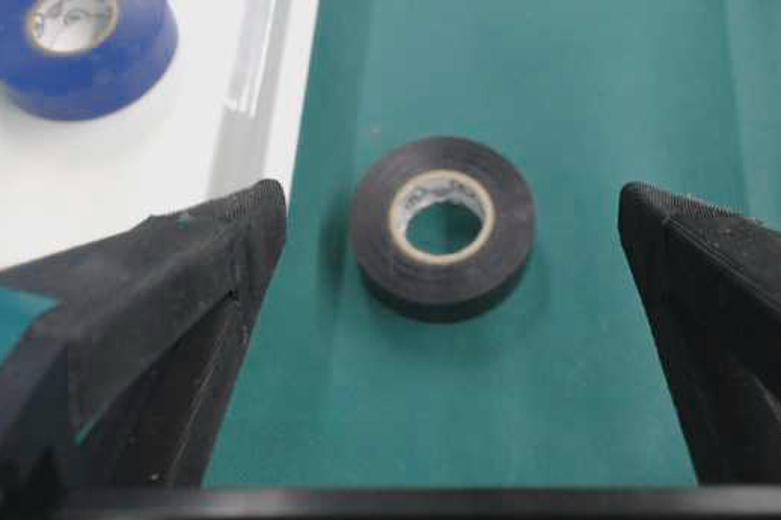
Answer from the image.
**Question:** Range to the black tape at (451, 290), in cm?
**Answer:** Around 32 centimeters

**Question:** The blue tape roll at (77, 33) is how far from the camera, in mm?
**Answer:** Around 403 millimeters

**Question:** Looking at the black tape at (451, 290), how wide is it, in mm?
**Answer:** Around 64 millimeters

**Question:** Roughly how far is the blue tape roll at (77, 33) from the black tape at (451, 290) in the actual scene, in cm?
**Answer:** Around 20 centimeters

